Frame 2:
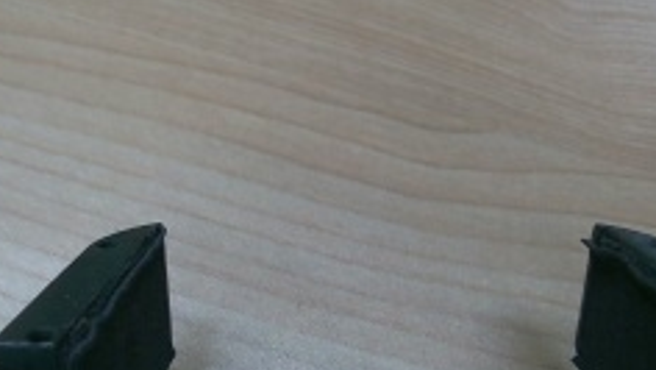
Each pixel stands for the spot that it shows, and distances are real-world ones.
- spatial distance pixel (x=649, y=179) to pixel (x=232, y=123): 3.7 inches
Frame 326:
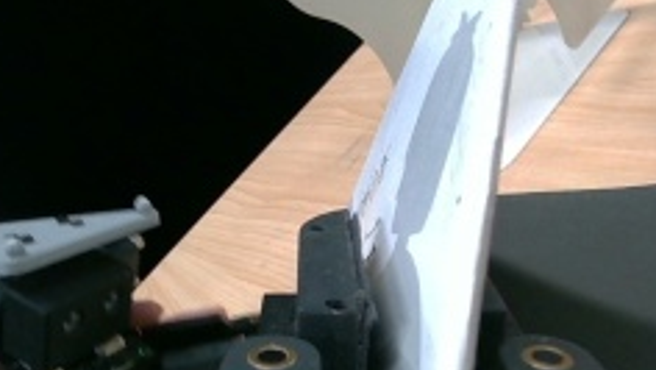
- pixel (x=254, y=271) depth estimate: 16.4 inches
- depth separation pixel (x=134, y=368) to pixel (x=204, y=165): 39.3 inches
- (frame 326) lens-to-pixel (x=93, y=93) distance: 43.7 inches
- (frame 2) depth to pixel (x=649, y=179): 5.3 inches
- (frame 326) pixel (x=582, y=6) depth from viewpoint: 12.4 inches
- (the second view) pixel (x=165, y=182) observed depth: 46.8 inches
